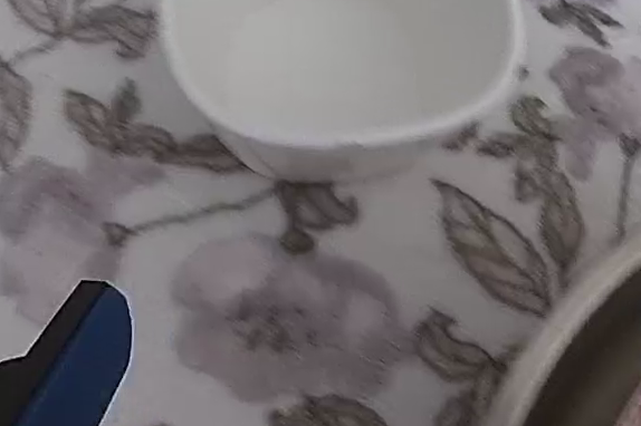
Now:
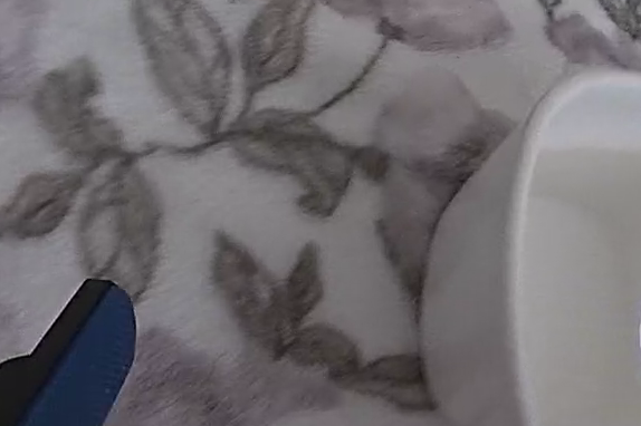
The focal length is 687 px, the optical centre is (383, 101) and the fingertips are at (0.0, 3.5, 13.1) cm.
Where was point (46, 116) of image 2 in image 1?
out of view
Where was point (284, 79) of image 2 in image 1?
out of view
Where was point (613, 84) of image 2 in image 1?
out of view
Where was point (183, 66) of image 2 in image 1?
[34, 4]
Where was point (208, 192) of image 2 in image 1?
[57, 68]
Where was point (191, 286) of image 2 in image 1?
[52, 124]
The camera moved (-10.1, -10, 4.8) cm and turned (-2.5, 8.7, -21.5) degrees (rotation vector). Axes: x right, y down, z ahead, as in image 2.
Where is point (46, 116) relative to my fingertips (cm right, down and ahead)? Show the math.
Match in image 1: out of view, so can't triangulate
Depth ≈ 16.2 cm
Right of the camera ≈ -8.7 cm
Down from the camera ≈ 0.4 cm
Offset = (right, down, depth) − fingertips = (-8.7, 0.4, 16.2) − (0.0, 3.5, 13.1) = (-8.7, -3.1, 3.1) cm
If I closed now, would that point be between the fingertips? no
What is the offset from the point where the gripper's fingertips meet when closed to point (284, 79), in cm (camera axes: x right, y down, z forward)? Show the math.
Match in image 1: out of view, so can't triangulate
Depth ≈ 19.5 cm
Right of the camera = (x − centre x) × depth / focal length = (284 − 383) × 19.5 / 687 = -2.8 cm
Down from the camera = (y − centre y) × depth / focal length = (79 − 101) × 19.5 / 687 = -0.6 cm
Offset = (right, down, depth) − fingertips = (-2.8, -0.6, 19.5) − (0.0, 3.5, 13.1) = (-2.8, -4.1, 6.4) cm
If I closed now, would that point be between the fingertips? no
